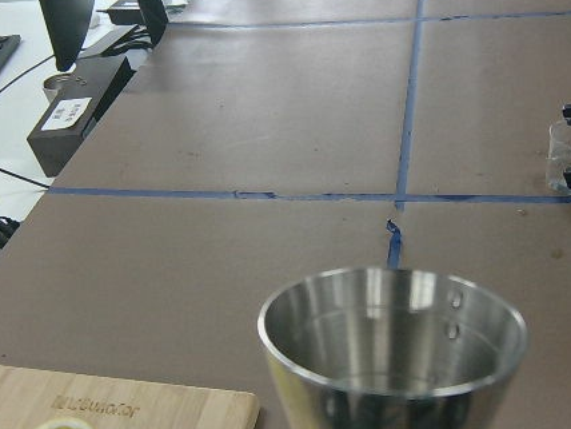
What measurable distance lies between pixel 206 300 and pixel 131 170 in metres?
0.236

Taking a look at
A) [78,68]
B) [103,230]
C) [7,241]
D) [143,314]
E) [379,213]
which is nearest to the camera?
[143,314]

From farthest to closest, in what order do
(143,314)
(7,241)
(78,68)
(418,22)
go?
(78,68) > (418,22) > (7,241) > (143,314)

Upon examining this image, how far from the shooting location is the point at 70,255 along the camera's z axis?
0.633 meters

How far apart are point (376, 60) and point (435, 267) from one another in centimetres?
38.7

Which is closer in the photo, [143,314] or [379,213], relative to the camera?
[143,314]

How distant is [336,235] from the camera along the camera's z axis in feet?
1.939

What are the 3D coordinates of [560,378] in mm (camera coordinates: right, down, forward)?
(200, 120, 441)

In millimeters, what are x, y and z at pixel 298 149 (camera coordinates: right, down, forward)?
(15, -75, 707)

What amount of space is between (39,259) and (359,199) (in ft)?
1.063

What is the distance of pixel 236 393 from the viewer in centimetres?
46.0

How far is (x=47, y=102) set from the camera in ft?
3.606

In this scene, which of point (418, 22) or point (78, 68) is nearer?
point (418, 22)

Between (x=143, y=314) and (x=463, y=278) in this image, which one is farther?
(x=143, y=314)

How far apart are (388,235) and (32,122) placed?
2.353ft

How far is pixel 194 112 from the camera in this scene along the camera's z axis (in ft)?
2.632

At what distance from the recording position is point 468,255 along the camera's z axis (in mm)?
543

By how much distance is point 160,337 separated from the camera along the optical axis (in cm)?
53.6

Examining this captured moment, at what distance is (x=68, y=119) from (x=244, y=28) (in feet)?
0.967

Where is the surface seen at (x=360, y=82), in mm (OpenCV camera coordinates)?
(98, -171, 795)

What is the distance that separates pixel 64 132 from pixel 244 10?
1.164 ft

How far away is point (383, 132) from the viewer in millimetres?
702

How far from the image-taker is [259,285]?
561 millimetres
